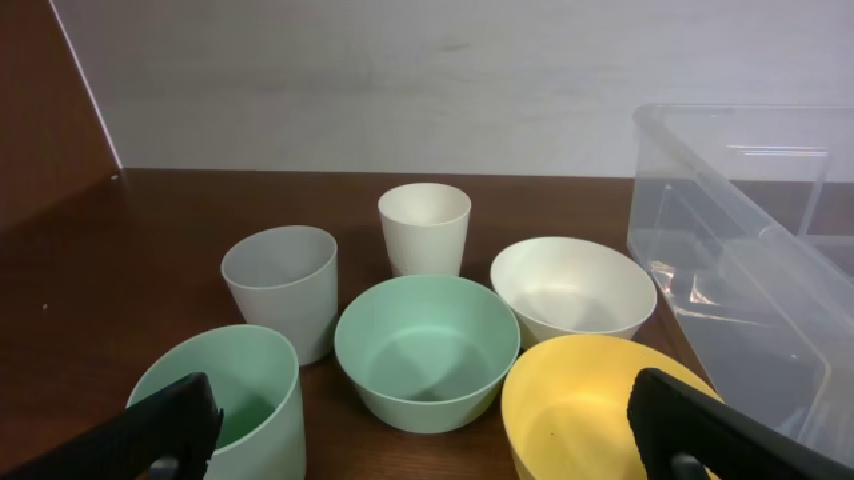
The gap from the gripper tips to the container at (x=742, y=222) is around 0.22 meters.
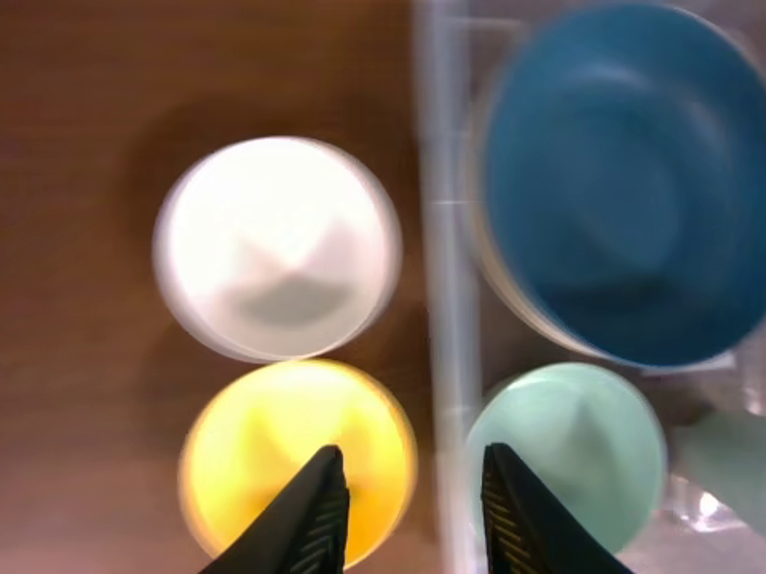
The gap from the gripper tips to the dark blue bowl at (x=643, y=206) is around 0.29 meters.
